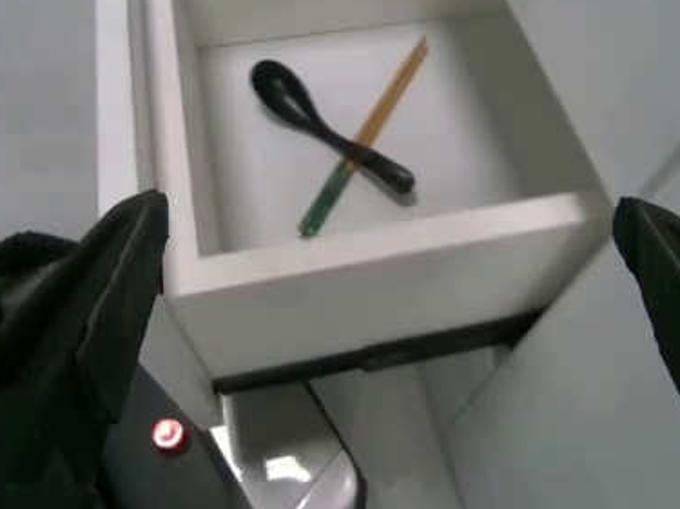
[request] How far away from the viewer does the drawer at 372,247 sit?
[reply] 10.9 in
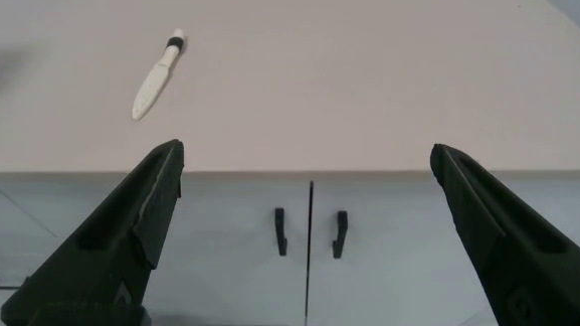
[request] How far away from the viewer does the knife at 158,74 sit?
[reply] 17.9 in
